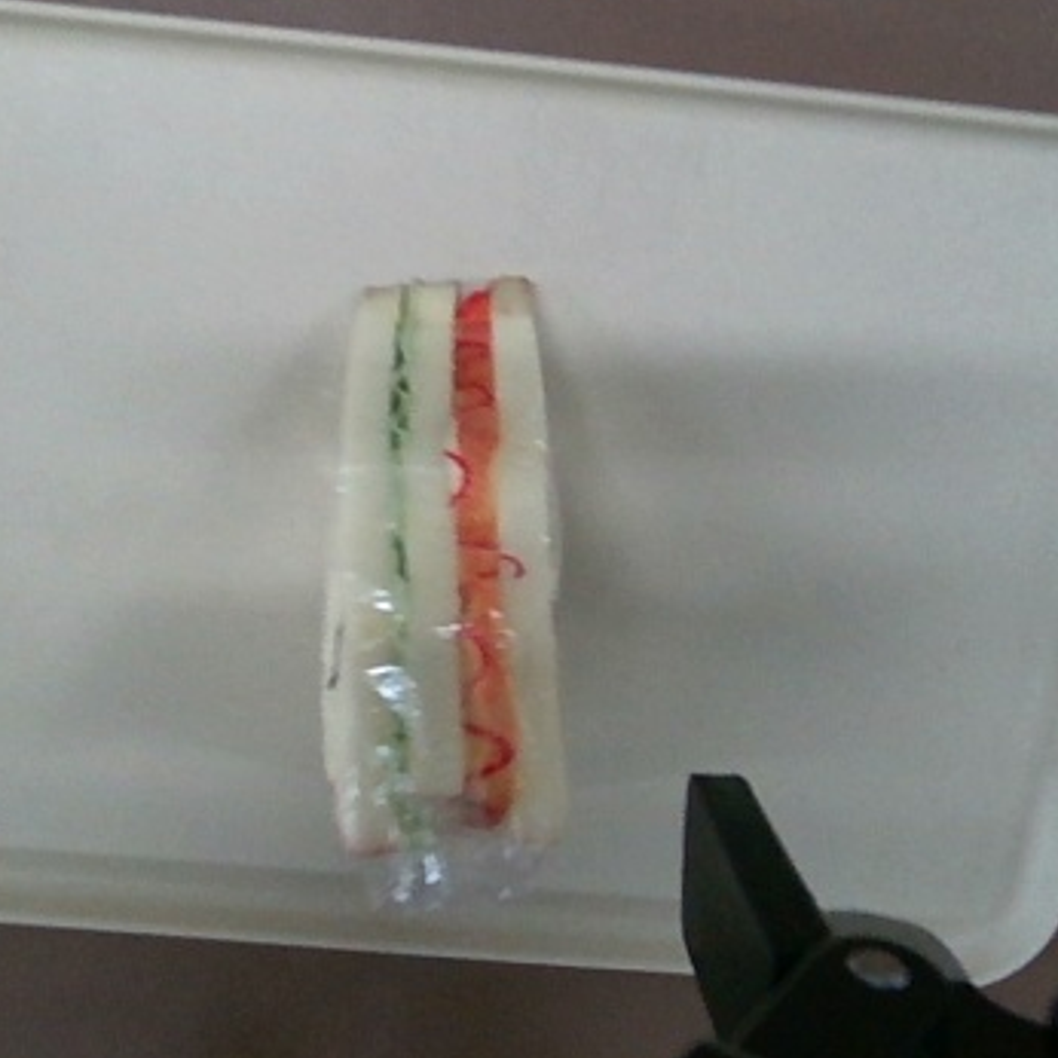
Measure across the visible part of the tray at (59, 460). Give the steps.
Real size ≈ 27.3 cm
Edges: (435, 954), (534, 60)
Size in pixels = √((534 − 435)² + (954 − 60)²) = 899 px
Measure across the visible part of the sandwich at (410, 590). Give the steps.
Real size ≈ 5.3 cm
Edges: (325, 593), (558, 587)
Size in pixels = √((558 − 325)² + (593 − 587)²) = 233 px
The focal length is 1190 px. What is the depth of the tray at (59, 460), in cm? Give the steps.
Distance = focal length × real size ÷ size in pixels = 1190 × 27.3 ÷ 899 = 36.1 cm
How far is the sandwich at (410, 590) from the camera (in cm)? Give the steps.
Distance = focal length × real size ÷ size in pixels = 1190 × 5.3 ÷ 233 = 27.1 cm
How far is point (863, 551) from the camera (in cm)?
34.8
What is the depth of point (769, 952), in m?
0.113
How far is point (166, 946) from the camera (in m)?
0.374
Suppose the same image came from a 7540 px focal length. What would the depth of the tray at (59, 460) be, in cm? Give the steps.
Distance = focal length × real size ÷ size in pixels = 7540 × 27.3 ÷ 899 = 229.0 cm
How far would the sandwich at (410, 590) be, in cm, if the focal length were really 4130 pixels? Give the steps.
Distance = focal length × real size ÷ size in pixels = 4130 × 5.3 ÷ 233 = 93.9 cm
